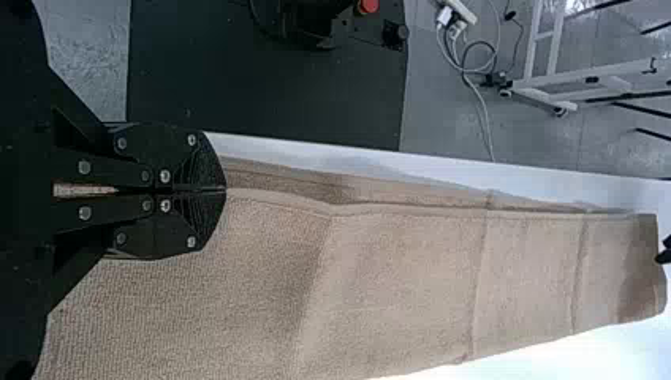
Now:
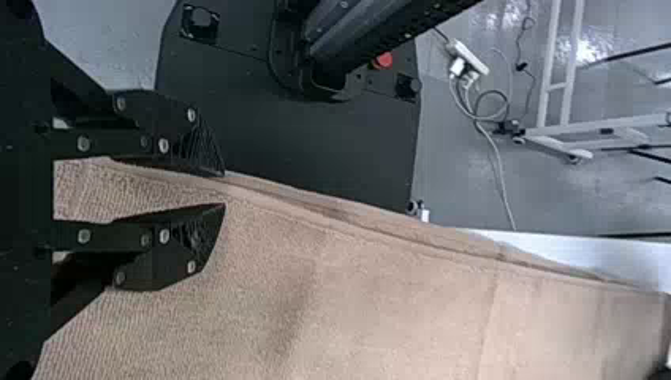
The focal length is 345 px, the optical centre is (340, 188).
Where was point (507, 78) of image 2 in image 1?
[495, 28]
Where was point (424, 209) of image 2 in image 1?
hidden
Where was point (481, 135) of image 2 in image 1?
[469, 88]
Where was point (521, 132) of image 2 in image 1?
[508, 84]
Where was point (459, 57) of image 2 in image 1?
[447, 6]
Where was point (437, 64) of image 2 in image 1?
[424, 13]
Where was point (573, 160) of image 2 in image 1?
[558, 113]
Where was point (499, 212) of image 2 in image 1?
hidden
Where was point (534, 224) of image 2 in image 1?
hidden
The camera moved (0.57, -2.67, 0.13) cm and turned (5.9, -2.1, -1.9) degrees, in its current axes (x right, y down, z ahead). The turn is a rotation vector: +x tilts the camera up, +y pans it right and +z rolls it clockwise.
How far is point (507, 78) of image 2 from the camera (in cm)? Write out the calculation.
In image 1: (495, 28)
Lens distortion: small
Without the rotation = (495, 28) rotated by (-5.9, 2.1, 1.9) degrees = (508, 72)
Parallax in y = 72 − 78 = -6 px, too small to triangulate
Depth by eye ≈ 148.7 cm
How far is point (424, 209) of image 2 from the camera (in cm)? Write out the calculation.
In image 1: hidden, so can't triangulate
Depth by eye ≈ 129.3 cm
